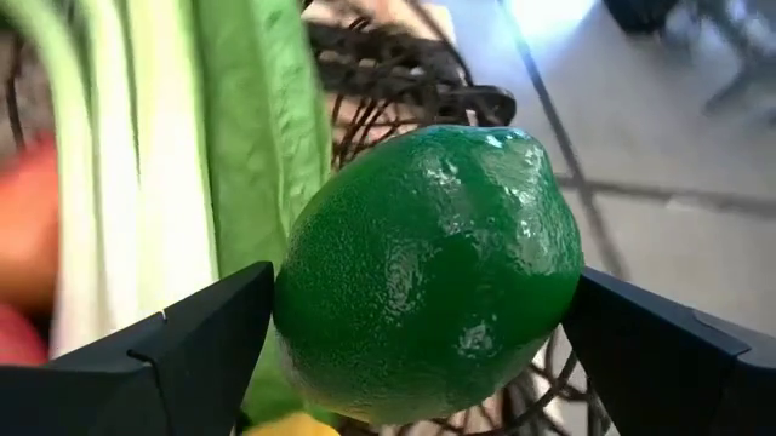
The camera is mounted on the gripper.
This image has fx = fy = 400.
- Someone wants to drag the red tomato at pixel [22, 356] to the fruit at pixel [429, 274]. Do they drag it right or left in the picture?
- Right
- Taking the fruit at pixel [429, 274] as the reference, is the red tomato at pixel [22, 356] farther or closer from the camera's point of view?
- Farther
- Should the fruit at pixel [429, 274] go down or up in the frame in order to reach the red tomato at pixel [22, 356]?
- Down
